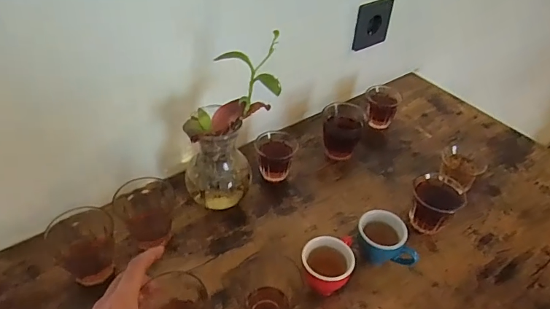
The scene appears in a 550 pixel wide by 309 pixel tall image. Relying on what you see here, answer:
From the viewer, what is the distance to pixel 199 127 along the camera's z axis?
565 mm

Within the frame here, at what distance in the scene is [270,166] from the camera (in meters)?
0.676

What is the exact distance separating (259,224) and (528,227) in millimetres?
406

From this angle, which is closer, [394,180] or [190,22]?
[190,22]

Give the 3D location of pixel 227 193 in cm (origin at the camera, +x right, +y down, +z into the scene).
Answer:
(-6.9, 5.7, 61.9)

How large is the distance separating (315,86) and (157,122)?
31.1cm

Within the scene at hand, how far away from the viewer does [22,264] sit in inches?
22.17

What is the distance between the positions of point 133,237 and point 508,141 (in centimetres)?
64.8

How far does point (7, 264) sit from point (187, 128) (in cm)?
30.0

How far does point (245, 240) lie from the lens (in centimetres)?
60.6

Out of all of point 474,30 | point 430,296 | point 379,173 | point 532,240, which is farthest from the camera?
point 474,30

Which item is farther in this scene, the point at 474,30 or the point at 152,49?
the point at 474,30

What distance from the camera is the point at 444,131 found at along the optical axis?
0.805m

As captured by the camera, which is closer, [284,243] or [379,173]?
[284,243]

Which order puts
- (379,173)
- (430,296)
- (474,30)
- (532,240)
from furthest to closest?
(474,30) > (379,173) > (532,240) > (430,296)

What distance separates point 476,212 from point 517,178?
11.8 cm

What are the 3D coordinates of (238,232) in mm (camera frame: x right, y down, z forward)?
(-54, 114, 617)

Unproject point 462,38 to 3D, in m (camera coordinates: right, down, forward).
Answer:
(0.857, -0.533, 1.933)

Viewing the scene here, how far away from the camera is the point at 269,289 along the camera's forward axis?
0.523 metres

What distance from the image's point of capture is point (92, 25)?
0.562 meters

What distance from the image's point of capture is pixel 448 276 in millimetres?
581

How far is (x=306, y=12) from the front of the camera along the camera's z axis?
68.6 cm

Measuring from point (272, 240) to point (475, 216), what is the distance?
327 mm
